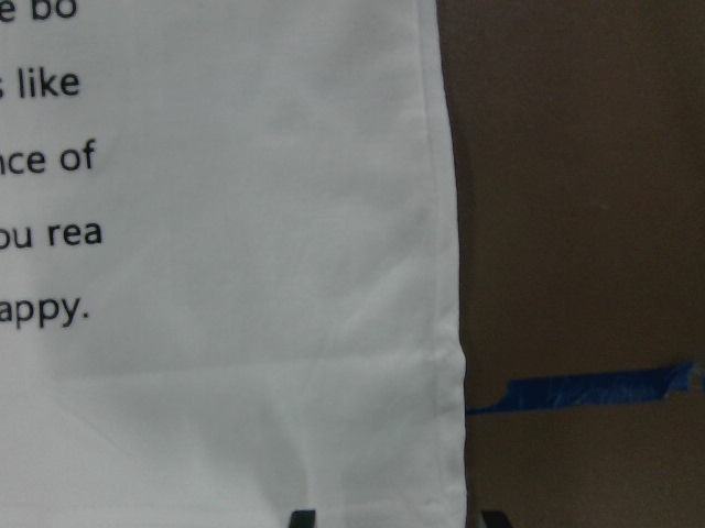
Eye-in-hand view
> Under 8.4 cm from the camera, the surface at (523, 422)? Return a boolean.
false
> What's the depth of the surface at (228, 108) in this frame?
around 15.1 cm
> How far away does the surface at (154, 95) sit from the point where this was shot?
around 15.2 cm
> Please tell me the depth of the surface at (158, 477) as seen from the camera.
around 15.9 cm
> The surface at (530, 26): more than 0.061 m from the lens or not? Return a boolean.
true
